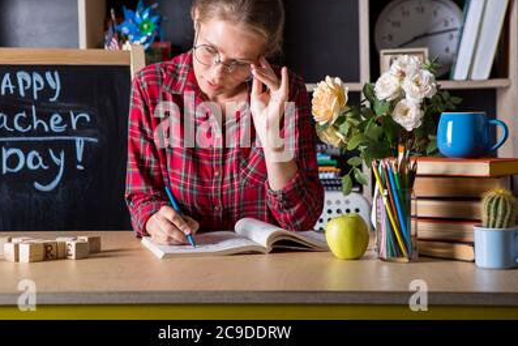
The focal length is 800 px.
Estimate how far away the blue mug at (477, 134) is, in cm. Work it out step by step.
Edges: (436, 134), (508, 134)
Real span ≈ 13.3 cm
Span in pixels = 508 - 436 = 72 px
Depth = focal length * real span / span in pixels = 800 * 13.3 / 72 = 147.8 cm
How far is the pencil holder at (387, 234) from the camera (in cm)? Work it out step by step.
Edges: (379, 194), (388, 260)
Real span ≈ 12.0 cm
Span in pixels = sqrt((388 - 379)^2 + (260 - 194)^2) = 67 px
Depth = focal length * real span / span in pixels = 800 * 12.0 / 67 = 143.3 cm
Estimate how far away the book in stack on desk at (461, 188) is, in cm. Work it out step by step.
Edges: (414, 186), (510, 187)
Real span ≈ 17.7 cm
Span in pixels = sqrt((510 - 414)^2 + (187 - 186)^2) = 96 px
Depth = focal length * real span / span in pixels = 800 * 17.7 / 96 = 147.5 cm
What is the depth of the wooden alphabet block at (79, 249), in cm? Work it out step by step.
Edges: (66, 249), (89, 250)
Real span ≈ 4.3 cm
Span in pixels = sqrt((89 - 66)^2 + (250 - 249)^2) = 23 px
Depth = focal length * real span / span in pixels = 800 * 4.3 / 23 = 149.6 cm
